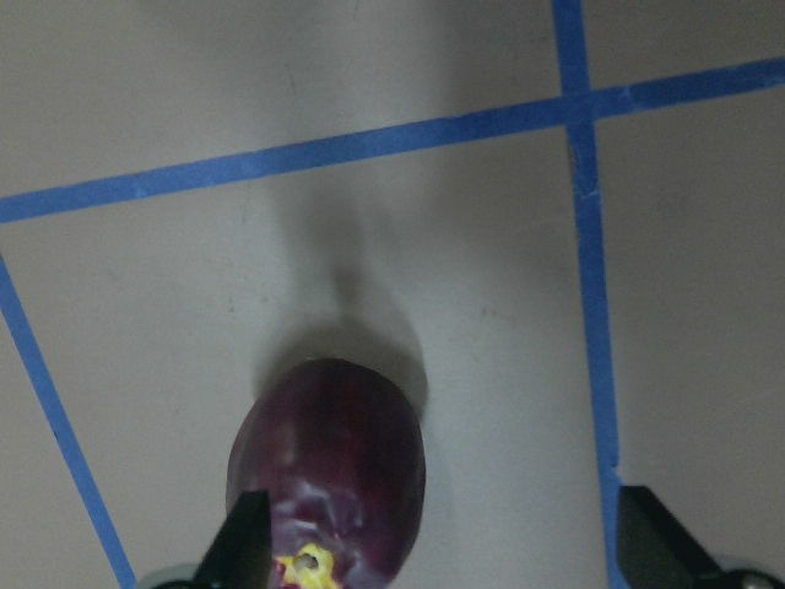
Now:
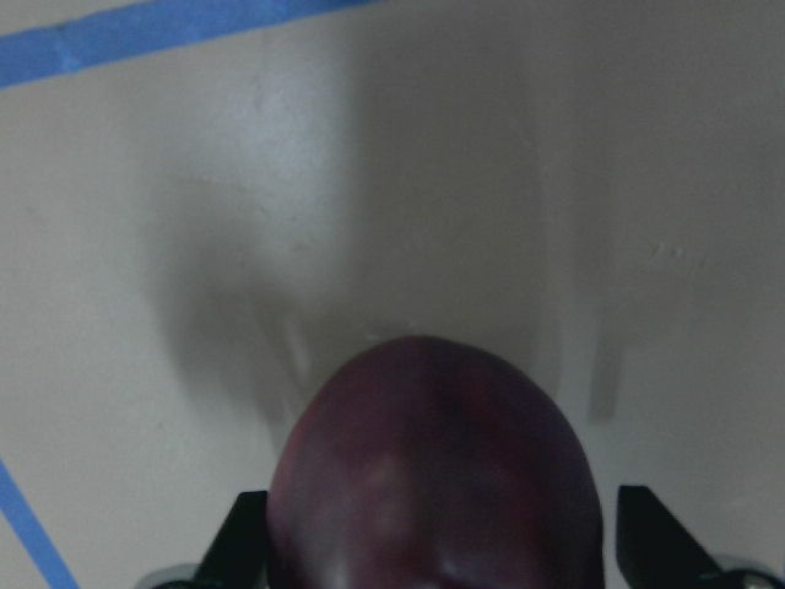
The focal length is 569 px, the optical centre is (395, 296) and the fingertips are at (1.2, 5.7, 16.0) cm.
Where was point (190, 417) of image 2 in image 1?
[196, 406]
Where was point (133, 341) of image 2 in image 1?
[163, 355]
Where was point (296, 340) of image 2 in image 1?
[262, 358]
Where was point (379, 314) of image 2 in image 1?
[313, 344]
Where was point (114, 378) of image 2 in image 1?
[150, 378]
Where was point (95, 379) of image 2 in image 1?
[138, 378]
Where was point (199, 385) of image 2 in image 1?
[202, 386]
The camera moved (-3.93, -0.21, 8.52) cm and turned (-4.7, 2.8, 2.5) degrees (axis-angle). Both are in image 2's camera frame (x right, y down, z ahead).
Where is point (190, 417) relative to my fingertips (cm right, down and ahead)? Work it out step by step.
Match in image 1: (196, 406)
Lens distortion: small
With the camera's turn undone = (196, 406) rotated by (4.7, -2.8, -2.5) degrees = (171, 369)
Shift in y = 369 − 417 = -48 px
Pixels from centre = 369 − 296 = 73 px
Depth = (focal length × move down − pixels from centre × move ahead) / shift = (569 × (-0.21) − 73 × 8.52) / (-48) = (-119.49 − 621.96) / (-48) = -741.45 / (-48) = 15.4 cm
Right of the camera = (x − centre x) × depth / focal length = (190 − 395) × 15.4 / 569 = -5.5 cm
Down from the camera = (y − centre y) × depth / focal length = (417 − 296) × 15.4 / 569 = 3.3 cm
From the fingertips = (right, down, depth) − fingertips = (-5.5, 3.3, 15.4) − (1.2, 5.7, 16.0) = (-6.7, -2.4, -0.6) cm
Would closing now pinch that exact spot? no
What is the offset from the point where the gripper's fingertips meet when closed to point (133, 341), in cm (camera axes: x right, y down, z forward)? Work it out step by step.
Match in image 1: (163, 355)
Lens distortion: small
With the camera's turn undone = (163, 355) rotated by (4.7, -2.8, -2.5) degrees = (133, 320)
Shift in y = 320 − 341 = -21 px
Pixels from centre = 320 − 296 = 24 px
Depth = (focal length × move down − pixels from centre × move ahead) / shift = (569 × (-0.21) − 24 × 8.52) / (-21) = (-119.49 − 204.48) / (-21) = -323.97 / (-21) = 15.4 cm
Right of the camera = (x − centre x) × depth / focal length = (133 − 395) × 15.4 / 569 = -7.1 cm
Down from the camera = (y − centre y) × depth / focal length = (341 − 296) × 15.4 / 569 = 1.2 cm
From the fingertips = (right, down, depth) − fingertips = (-7.1, 1.2, 15.4) − (1.2, 5.7, 16.0) = (-8.3, -4.5, -0.6) cm
Would closing now pinch that exact spot? no
